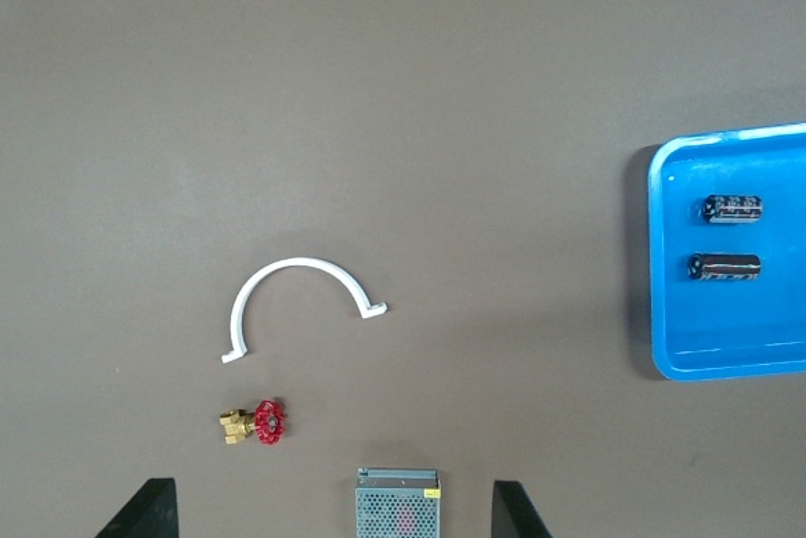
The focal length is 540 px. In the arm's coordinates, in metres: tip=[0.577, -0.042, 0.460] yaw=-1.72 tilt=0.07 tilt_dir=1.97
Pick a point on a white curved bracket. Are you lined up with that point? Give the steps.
White curved bracket: pixel (368, 309)
Spot straight below the gripper: (381, 314)
Gap right in the picture: about -0.014 m
Gap up in the picture: about 0.006 m
Picture right, in the arm's axes = (cos(yaw), sin(yaw)) = (cos(-1.72), sin(-1.72)) = (-0.149, -0.989)
Picture up, in the arm's axes = (-sin(yaw), cos(yaw)) = (0.989, -0.149)
Move = gap right * picture right + gap up * picture up = -0.014 * (-0.149, -0.989) + 0.006 * (0.989, -0.149) = (0.008, 0.013) m
Target = tip + move = (0.577, -0.042) + (0.008, 0.013) = (0.585, -0.029) m
Distance to move = sqrt(0.008^2 + 0.013^2) = 0.015 m
Lined up (within 0.02 m)? 0.015 < 0.02, so yes
